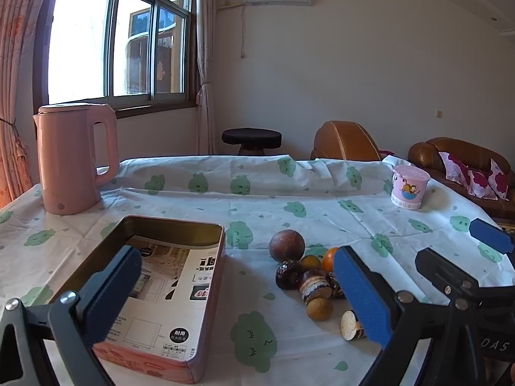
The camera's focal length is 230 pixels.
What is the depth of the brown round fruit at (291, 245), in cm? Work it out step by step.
Actual size ≈ 4.6 cm
Edges: (268, 247), (304, 244)
Apparent size = √((304 - 268)² + (247 - 244)²) = 36 px
Distance from the camera = focal length × actual size / apparent size = 230 × 4.6 / 36 = 29.4 cm
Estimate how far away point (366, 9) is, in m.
1.792
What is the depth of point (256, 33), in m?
2.257
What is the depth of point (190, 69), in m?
2.214
